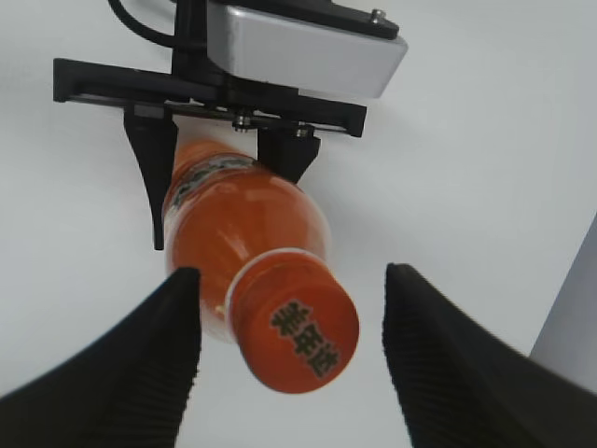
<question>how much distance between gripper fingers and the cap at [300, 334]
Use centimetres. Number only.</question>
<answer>1.6</answer>
